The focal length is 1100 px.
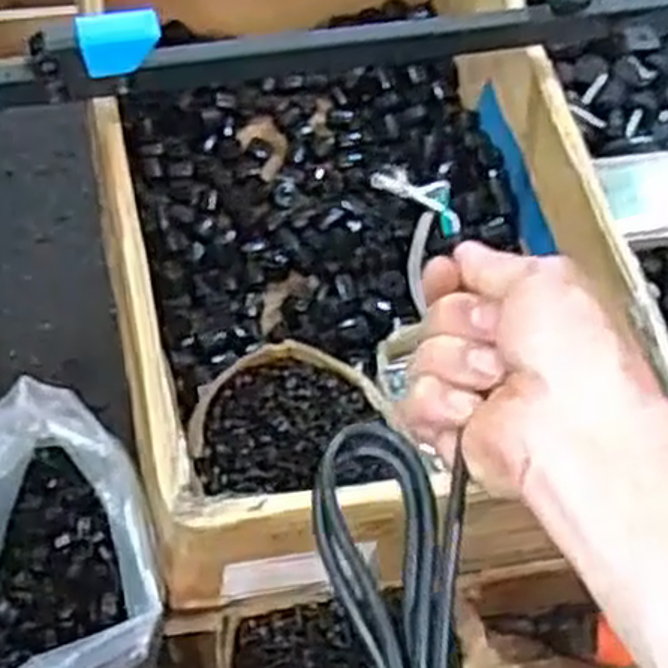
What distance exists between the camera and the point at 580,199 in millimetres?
810

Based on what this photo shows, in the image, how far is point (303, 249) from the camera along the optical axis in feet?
3.038

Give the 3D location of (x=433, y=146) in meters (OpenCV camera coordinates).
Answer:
(0.085, -0.163, 0.959)

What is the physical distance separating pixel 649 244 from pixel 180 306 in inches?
15.13

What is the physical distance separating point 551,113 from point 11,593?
1.713 ft

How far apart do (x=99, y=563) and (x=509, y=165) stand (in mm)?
472

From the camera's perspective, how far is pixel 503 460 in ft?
1.439

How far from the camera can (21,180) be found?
96.4cm

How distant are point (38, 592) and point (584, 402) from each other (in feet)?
1.436

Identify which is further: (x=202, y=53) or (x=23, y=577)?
(x=202, y=53)

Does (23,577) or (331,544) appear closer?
(331,544)

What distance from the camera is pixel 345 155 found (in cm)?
97.9

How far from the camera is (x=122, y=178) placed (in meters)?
0.734

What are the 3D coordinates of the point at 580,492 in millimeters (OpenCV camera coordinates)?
(90, 58, 420)

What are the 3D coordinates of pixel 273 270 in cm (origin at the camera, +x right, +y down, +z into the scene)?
(-5.1, -5.3, 91.3)

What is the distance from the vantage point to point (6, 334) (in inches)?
34.55

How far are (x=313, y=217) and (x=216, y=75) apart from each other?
6.33 inches

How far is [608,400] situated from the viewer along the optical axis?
42.2 centimetres

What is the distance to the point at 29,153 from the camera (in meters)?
0.983

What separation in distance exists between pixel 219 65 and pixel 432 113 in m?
0.195

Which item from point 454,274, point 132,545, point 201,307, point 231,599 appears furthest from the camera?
point 201,307

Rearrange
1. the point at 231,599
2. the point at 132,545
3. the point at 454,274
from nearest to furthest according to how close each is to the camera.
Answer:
1. the point at 454,274
2. the point at 132,545
3. the point at 231,599
